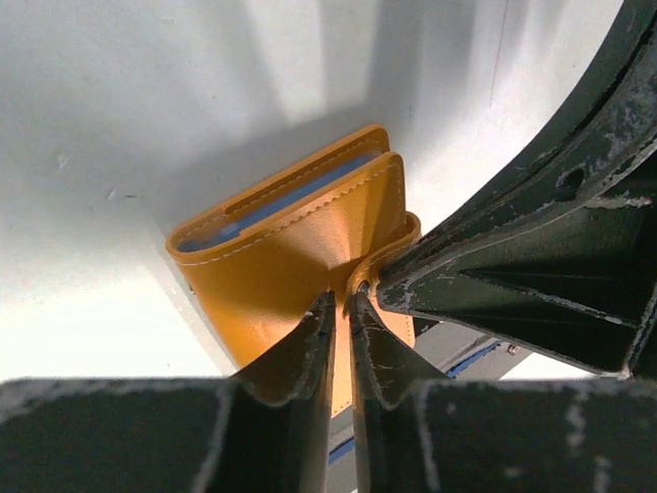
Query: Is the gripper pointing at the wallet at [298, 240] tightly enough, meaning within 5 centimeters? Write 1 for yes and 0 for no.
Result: 1
